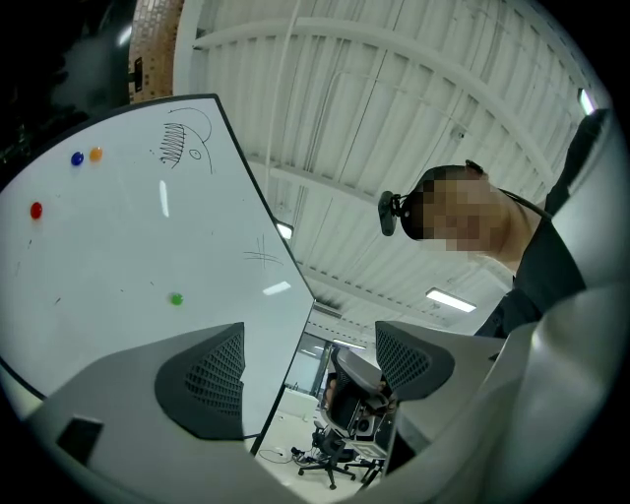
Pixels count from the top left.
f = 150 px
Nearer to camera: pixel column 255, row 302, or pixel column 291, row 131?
pixel column 255, row 302
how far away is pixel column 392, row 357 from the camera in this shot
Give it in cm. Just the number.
7
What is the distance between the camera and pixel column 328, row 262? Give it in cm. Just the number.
257
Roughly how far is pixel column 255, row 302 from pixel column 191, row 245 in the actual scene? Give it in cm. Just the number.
31
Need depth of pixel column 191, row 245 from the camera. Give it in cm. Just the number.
32
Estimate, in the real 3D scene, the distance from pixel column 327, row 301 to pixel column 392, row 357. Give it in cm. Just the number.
361
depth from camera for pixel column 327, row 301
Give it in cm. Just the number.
349
